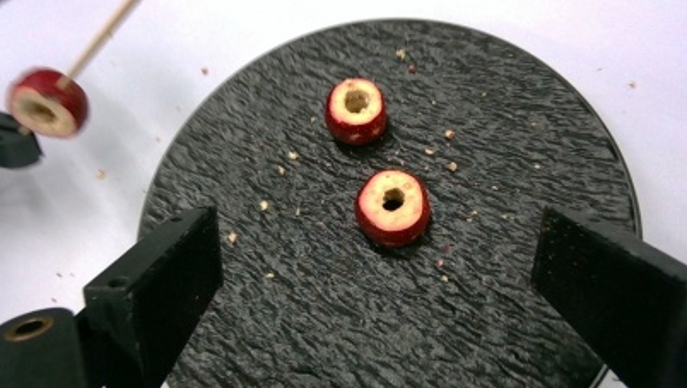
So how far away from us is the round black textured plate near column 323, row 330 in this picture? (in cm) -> 14.9 cm.
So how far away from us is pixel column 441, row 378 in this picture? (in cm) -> 12.9 cm.
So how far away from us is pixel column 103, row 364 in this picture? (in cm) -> 6.1 cm.
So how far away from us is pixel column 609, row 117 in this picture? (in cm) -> 17.3 cm.
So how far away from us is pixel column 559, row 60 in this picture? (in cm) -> 19.1 cm.
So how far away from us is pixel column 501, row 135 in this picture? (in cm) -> 16.6 cm.
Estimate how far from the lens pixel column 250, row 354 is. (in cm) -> 14.7 cm.
